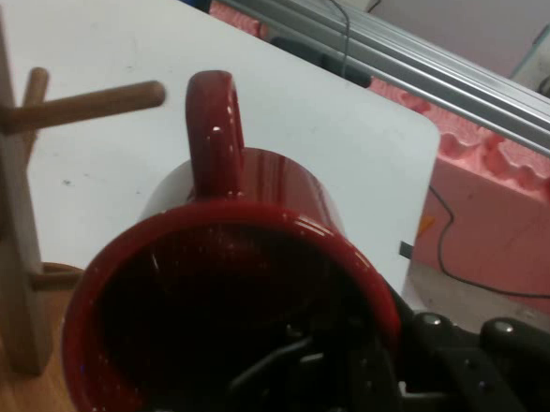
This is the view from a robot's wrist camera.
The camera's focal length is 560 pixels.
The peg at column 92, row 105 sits 18.5 cm from the camera.
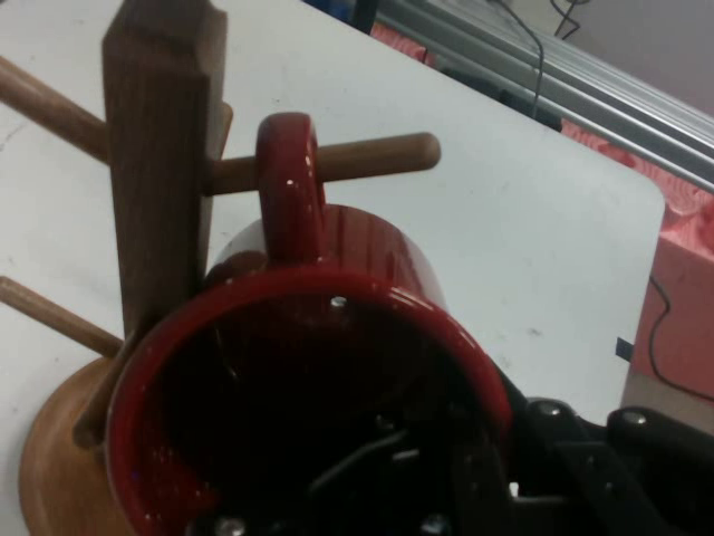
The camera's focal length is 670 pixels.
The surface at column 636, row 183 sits 65.7 cm from the camera.
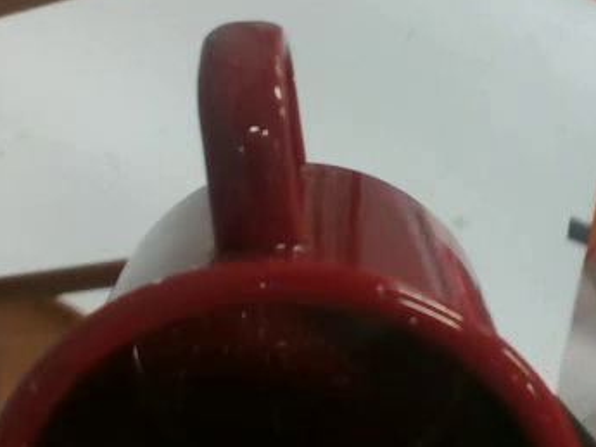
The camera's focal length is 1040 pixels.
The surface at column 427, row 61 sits 67.5 cm from the camera.
